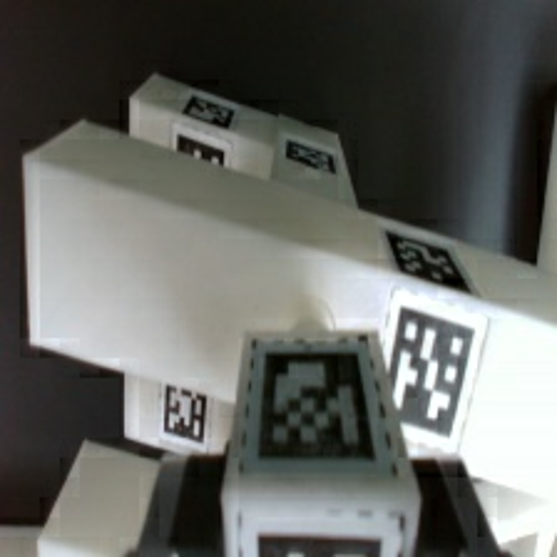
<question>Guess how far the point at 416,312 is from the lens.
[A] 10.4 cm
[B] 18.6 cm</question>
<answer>[A]</answer>
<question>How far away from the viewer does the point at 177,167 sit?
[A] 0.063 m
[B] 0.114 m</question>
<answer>[B]</answer>
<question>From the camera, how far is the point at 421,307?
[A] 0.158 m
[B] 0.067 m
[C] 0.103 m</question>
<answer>[C]</answer>
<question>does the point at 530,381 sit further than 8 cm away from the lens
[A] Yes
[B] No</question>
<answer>[A]</answer>
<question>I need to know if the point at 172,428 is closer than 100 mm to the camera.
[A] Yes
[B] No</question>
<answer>[B]</answer>
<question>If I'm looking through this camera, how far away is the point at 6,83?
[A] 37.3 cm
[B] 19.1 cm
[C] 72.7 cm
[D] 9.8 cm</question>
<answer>[B]</answer>
